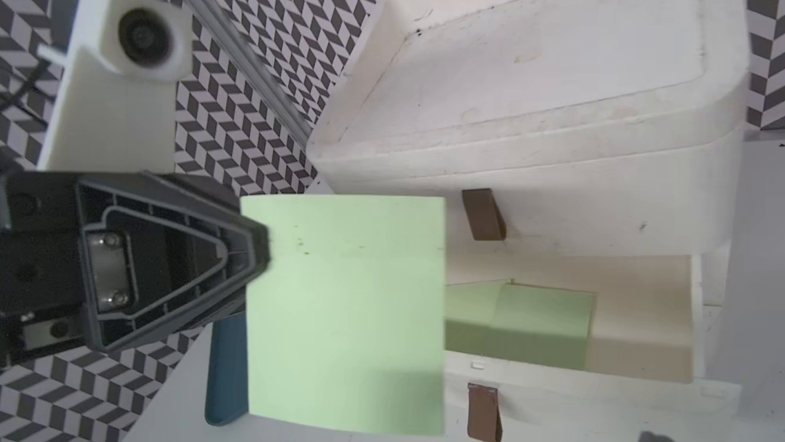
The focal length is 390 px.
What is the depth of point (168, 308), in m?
0.15
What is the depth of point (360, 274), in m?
0.14
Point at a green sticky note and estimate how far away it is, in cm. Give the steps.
Pixel: (347, 295)
Opposite edges: (246, 314), (442, 315)
Span in the image = √((442 − 246)² + (315 − 314)²) = 196 px
Actual span ≈ 7.4 cm
Distance from the camera = focal length × actual span ÷ span in the image = 390 × 7.4 ÷ 196 = 14.7 cm
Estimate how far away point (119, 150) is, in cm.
16.8
